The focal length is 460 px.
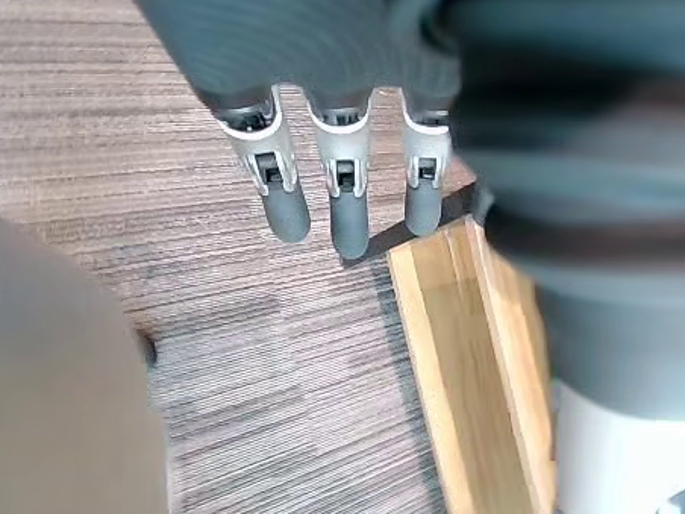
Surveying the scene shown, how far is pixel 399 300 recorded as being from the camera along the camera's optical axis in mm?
541

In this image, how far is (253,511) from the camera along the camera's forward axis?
1.715 ft

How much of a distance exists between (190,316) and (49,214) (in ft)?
0.555

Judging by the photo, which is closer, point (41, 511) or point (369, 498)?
point (41, 511)

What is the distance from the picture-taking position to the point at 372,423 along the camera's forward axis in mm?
592

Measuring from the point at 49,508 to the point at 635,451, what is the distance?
0.127 meters

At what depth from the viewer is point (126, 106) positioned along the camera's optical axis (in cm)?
54.2

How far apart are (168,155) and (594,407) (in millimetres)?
559

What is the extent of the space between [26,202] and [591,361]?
561 mm

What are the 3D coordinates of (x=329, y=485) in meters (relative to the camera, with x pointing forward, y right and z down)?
(0.559, -0.017, 0.292)

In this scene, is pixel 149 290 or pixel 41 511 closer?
pixel 41 511

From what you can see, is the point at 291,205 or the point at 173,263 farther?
the point at 173,263

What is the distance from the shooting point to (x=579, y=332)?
0.057 metres

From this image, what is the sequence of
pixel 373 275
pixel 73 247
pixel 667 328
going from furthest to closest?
1. pixel 373 275
2. pixel 73 247
3. pixel 667 328

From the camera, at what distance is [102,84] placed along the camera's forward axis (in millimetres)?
537

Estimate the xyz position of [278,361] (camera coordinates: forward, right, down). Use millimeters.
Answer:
(559, -79, 129)

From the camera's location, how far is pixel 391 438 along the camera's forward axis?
60.0cm

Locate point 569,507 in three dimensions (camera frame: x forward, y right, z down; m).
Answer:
(0.067, 0.036, 0.040)

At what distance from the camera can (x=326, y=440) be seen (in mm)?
566

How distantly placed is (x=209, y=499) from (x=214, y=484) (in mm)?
17

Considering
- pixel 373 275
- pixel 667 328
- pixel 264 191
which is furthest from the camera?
pixel 373 275

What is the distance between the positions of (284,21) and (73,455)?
118 mm

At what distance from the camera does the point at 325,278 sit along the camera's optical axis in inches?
23.59
